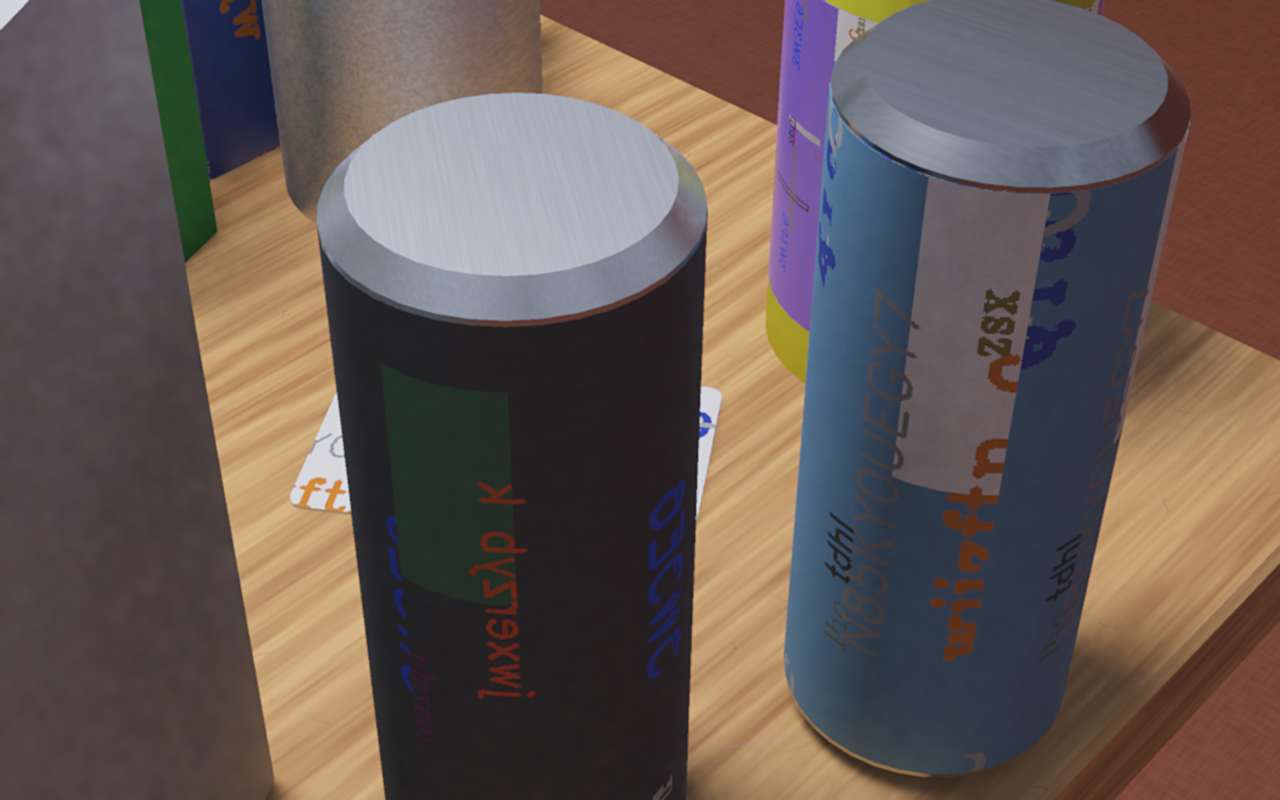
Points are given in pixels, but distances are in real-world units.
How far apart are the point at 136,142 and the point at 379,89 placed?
0.20 m

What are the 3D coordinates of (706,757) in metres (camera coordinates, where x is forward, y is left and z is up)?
(0.354, -0.012, -0.066)

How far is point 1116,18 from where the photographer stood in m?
1.93

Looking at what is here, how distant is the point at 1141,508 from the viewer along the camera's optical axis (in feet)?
1.33

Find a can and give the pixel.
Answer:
(970,369)

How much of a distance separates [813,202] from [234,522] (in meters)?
0.14

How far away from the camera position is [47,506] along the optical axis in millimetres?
243

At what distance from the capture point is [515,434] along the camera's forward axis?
0.828ft

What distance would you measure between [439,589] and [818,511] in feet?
0.26

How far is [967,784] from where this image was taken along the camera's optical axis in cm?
34.9

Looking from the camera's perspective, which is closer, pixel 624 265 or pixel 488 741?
pixel 624 265

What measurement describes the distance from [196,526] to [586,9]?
169.1 cm

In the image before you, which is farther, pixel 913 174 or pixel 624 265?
pixel 913 174

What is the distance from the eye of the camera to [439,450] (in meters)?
0.26

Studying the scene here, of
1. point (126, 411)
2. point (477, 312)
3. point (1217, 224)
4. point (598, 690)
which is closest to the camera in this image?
point (477, 312)

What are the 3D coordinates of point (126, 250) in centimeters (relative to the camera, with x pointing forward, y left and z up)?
(25.6, 6.9, 2.0)

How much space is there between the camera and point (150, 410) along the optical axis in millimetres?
271

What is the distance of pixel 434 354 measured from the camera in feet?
0.81
